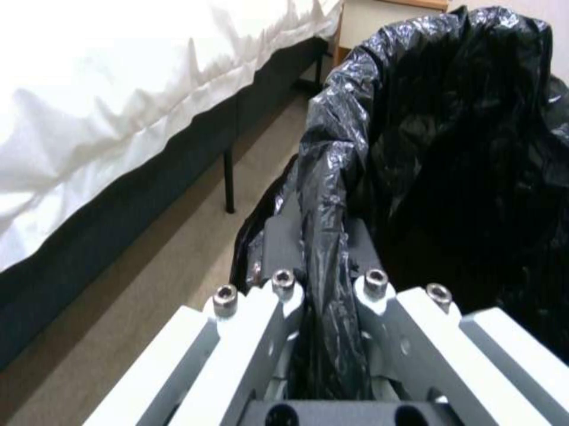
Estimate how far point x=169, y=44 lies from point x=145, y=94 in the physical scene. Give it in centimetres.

Approx. 6.9 cm

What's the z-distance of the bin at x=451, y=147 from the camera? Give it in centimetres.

Approx. 18.3 cm

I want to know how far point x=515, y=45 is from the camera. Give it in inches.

Approx. 5.8 in

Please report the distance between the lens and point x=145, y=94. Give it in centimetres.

Approx. 39.0 cm

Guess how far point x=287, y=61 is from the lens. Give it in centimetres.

Approx. 101.1 cm

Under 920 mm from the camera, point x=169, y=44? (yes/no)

Yes

